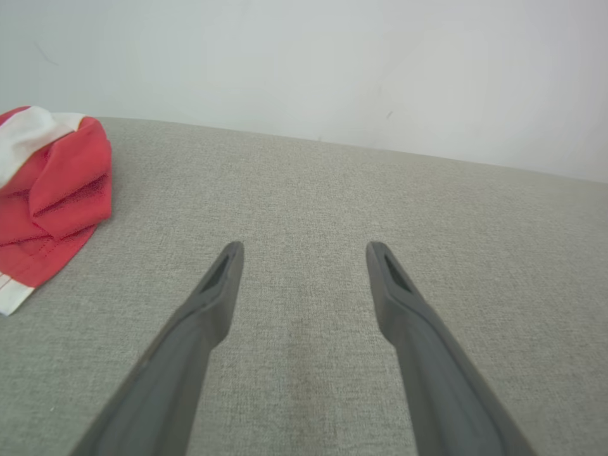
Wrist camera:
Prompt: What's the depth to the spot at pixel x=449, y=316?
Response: about 7.5in

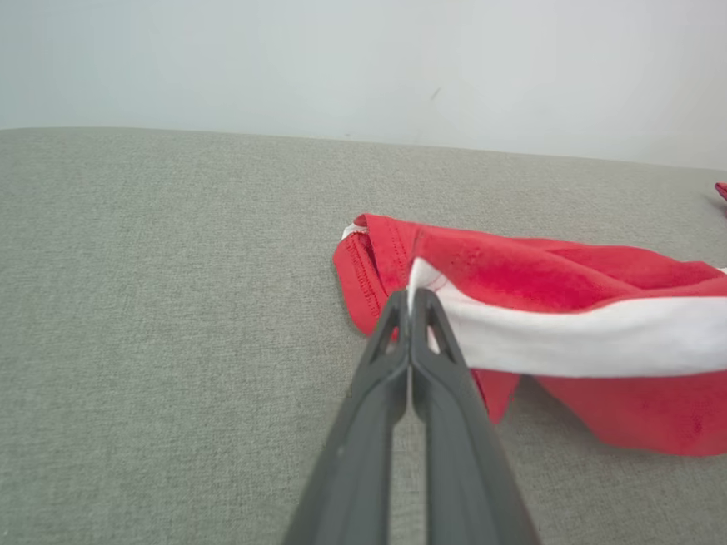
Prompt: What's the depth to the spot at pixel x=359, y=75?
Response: about 20.0in

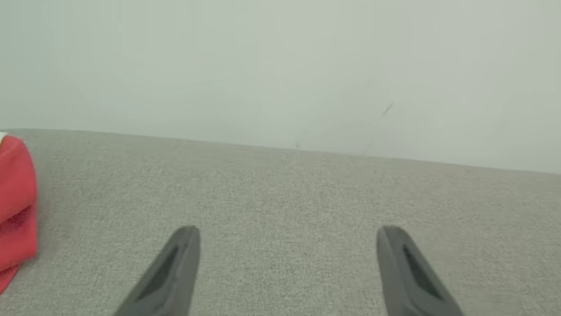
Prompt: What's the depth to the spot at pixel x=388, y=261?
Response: about 3.6in

